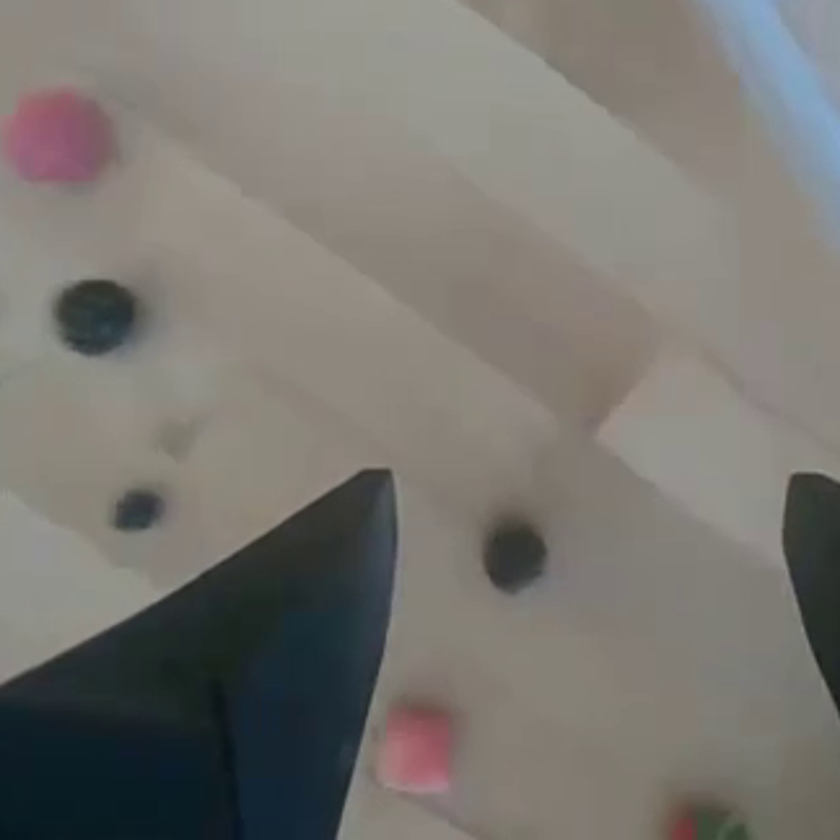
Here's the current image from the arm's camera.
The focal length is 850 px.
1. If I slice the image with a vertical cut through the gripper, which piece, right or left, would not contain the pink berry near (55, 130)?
right
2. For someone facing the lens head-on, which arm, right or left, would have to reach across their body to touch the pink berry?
left
